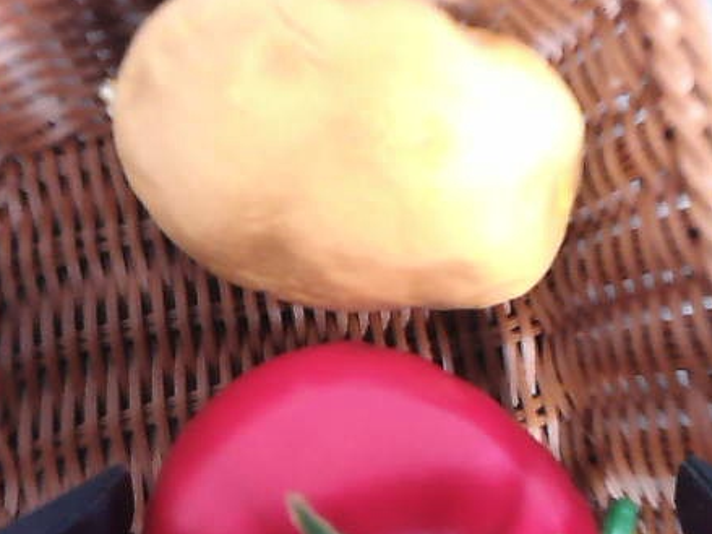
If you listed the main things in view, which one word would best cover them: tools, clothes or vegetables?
Vegetables
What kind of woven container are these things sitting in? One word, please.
Basket
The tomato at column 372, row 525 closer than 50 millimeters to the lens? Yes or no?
no
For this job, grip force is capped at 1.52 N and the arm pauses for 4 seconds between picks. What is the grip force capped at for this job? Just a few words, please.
1.52 N
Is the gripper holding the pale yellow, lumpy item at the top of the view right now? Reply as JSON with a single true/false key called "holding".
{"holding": false}
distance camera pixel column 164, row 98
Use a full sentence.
Pixel column 164, row 98 appears at a camera distance of 142 millimeters.
